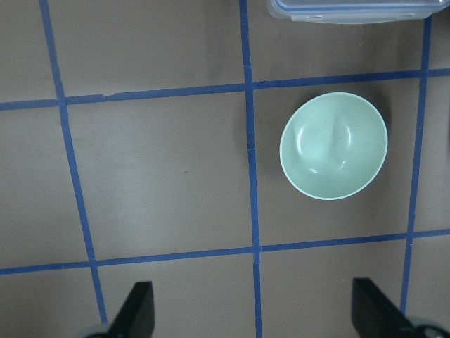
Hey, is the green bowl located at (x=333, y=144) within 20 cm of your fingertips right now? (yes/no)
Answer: no
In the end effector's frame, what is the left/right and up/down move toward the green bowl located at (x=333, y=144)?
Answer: 13.6 cm to the right / 5.8 cm up
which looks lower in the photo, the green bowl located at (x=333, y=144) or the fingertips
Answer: the fingertips
